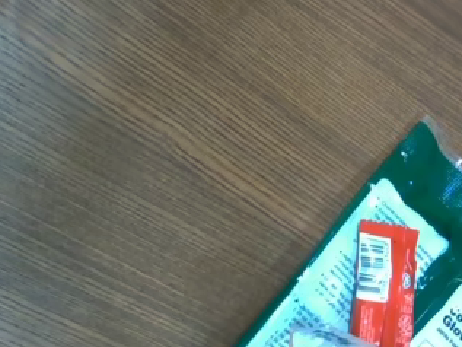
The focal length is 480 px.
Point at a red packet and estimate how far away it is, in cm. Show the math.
Pixel: (386, 263)
Edges: (355, 286), (413, 291)
Apparent size = sqrt((413 - 355)^2 + (291 - 286)^2) = 58 px
Physical size: about 2.9 cm
Depth = focal length * physical size / apparent size = 480 * 2.9 / 58 = 24.0 cm
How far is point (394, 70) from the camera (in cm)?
25.5
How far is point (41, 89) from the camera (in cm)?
21.8
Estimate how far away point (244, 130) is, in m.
0.238
